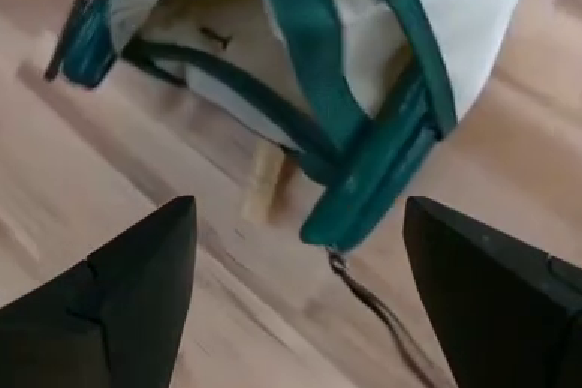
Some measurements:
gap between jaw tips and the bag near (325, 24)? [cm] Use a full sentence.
The separation between the fingertips and the bag near (325, 24) measures 6.4 cm.
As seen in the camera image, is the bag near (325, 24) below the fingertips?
No.
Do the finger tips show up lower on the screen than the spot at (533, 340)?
No.
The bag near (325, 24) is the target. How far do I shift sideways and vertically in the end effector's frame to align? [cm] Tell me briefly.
Shift 0.8 cm to the right and 3.4 cm up.
